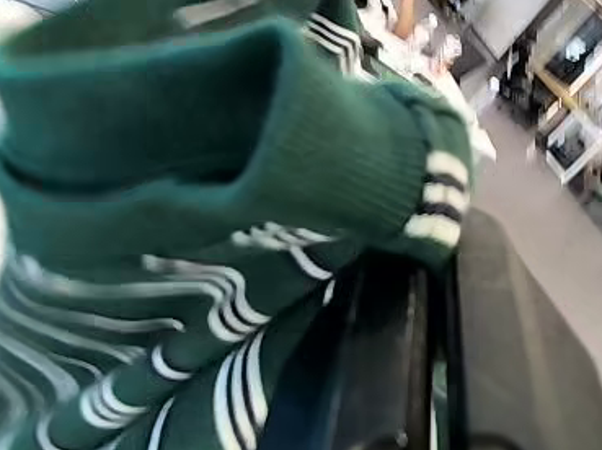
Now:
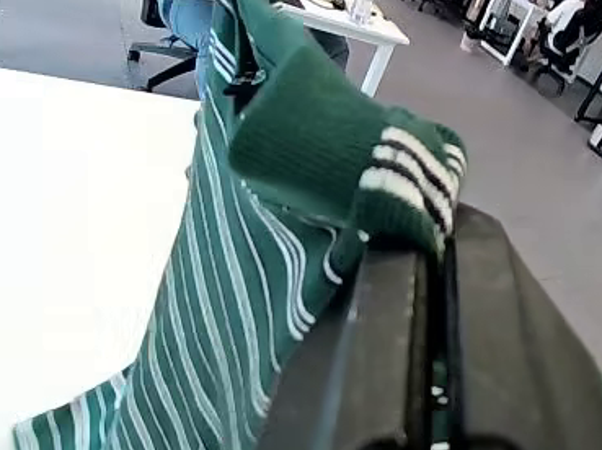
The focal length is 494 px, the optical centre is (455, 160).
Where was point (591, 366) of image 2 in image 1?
on the gripper
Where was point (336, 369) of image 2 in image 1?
on the gripper
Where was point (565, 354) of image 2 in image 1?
on the gripper
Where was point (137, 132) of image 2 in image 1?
hidden
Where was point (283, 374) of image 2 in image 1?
on the gripper
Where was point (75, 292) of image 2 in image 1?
hidden
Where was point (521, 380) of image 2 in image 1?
on the gripper
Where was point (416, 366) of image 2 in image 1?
on the gripper
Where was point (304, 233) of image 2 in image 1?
on the gripper
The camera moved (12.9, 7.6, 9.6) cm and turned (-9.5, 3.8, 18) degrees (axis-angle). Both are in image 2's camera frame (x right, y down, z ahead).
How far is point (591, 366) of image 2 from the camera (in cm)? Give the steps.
Same point in image 1: it moves with the camera, so can't triangulate
Depth ≈ 6.8 cm
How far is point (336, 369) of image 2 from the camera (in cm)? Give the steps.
Same point in image 1: it moves with the camera, so can't triangulate
Depth ≈ 6.6 cm
